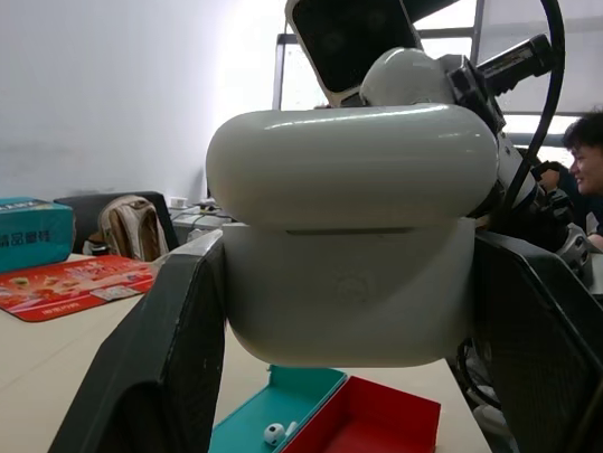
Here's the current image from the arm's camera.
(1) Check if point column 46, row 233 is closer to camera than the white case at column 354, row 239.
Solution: no
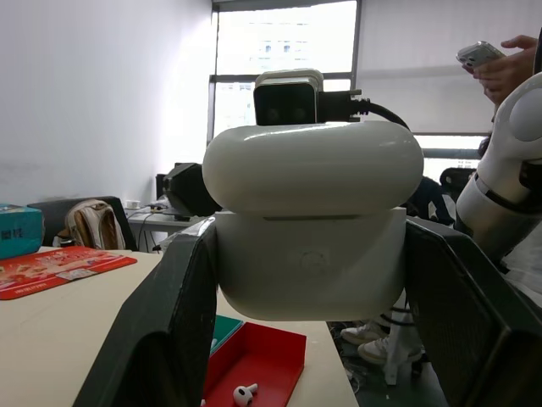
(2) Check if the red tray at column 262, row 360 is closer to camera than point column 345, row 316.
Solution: no
